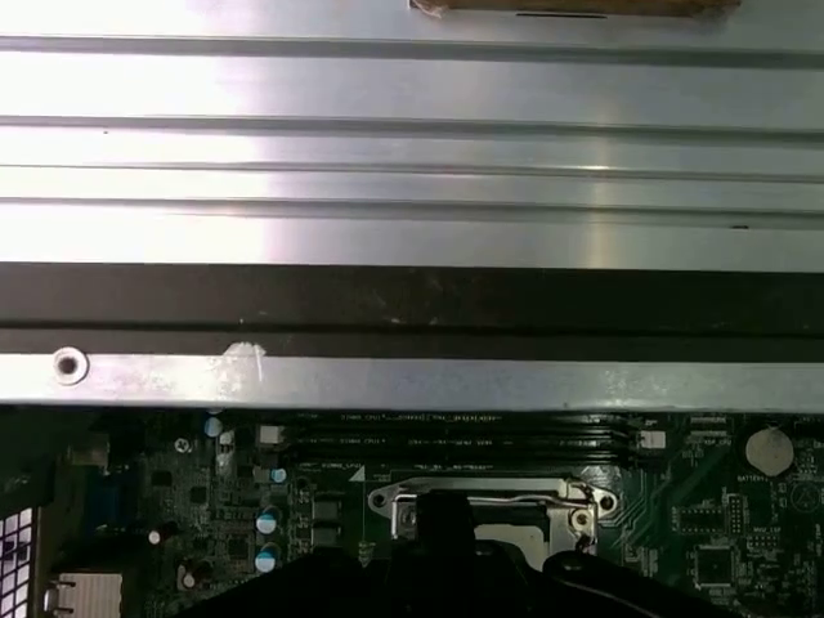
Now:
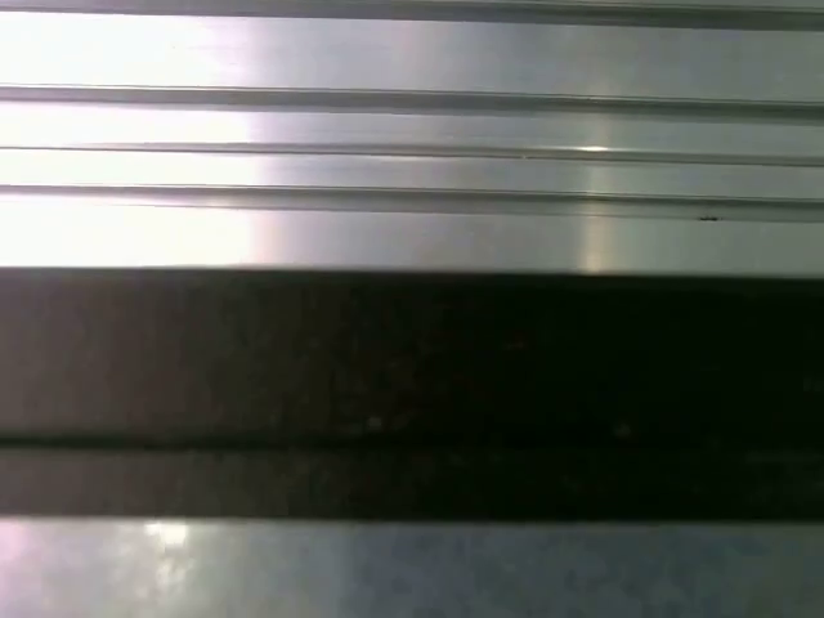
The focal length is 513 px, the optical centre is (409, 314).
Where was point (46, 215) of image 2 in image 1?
[194, 224]
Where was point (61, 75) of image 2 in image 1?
[205, 108]
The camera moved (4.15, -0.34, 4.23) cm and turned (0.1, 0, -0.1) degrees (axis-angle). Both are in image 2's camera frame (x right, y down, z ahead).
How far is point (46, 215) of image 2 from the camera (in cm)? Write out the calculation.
In image 1: (194, 224)
Lens distortion: small
With the camera's turn undone = (194, 224) rotated by (-0.1, 0, 0.1) degrees = (194, 225)
Parallax in x = 194 - 46 = 148 px
Pixels from centre = 194 - 409 = -215 px
Depth = (focal length × move right - pixels from centre × move ahead) / parallax = (513 × 4.15 - (-215) × 4.23) / 148 = (2128.95 - (-909.45)) / 148 = 3038.4 / 148 = 20.5 cm
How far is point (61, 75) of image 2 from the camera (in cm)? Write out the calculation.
In image 1: (205, 108)
Lens distortion: small
With the camera's turn undone = (205, 108) rotated by (-0.1, 0, 0.1) degrees = (206, 109)
Parallax in x = 206 - 61 = 145 px
Pixels from centre = 206 - 409 = -203 px
Depth = (focal length × move right - pixels from centre × move ahead) / parallax = (513 × 4.15 - (-203) × 4.23) / 145 = (2128.95 - (-858.69)) / 145 = 2987.64 / 145 = 20.6 cm
